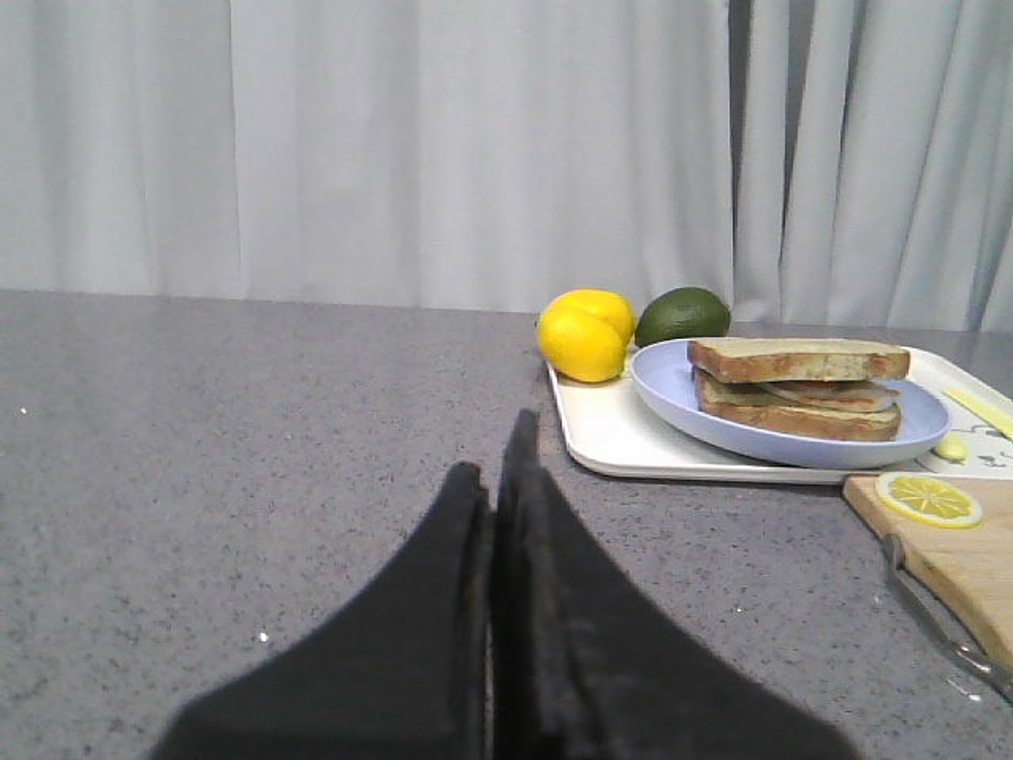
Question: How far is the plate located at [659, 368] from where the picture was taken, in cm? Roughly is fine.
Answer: 64

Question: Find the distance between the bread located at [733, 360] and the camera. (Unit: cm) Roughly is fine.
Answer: 53

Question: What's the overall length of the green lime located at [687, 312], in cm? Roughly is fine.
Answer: 8

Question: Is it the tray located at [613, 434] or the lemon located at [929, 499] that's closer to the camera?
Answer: lemon

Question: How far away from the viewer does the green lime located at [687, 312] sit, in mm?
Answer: 682

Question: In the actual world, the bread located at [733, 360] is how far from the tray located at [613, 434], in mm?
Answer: 100

